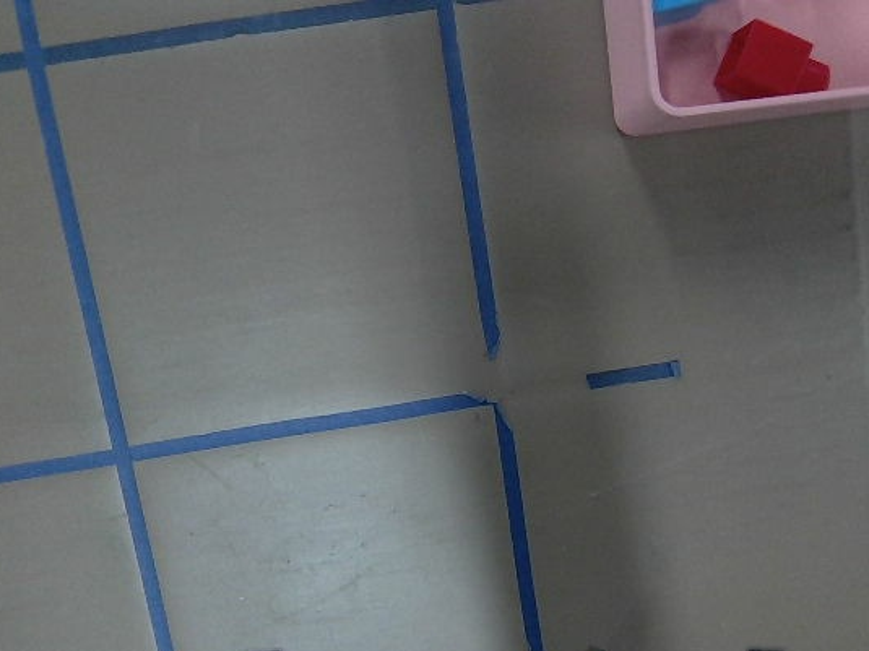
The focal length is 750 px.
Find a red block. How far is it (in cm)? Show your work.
Position in the image: (767, 64)
Edges: (722, 59), (816, 59)
Size in pixels = 816 - 722 = 94 px
Actual size ≈ 5.3 cm
Distance = focal length × actual size / size in pixels = 750 × 5.3 / 94 = 42.3 cm
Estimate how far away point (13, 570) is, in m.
0.48
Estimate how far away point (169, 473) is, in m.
0.48
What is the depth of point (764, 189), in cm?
47.0
